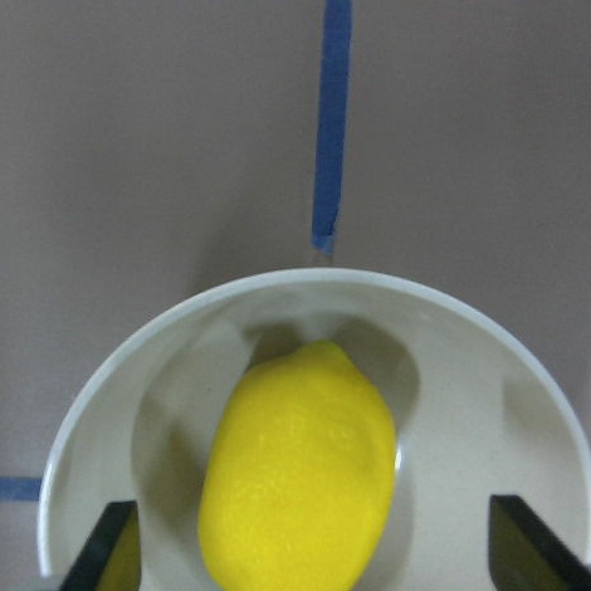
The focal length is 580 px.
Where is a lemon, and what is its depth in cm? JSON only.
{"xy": [302, 464], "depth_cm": 16.7}
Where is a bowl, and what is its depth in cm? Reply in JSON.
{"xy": [486, 424], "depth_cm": 19.3}
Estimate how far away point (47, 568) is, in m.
0.158
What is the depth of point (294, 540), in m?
0.169
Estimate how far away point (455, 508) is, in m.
0.205
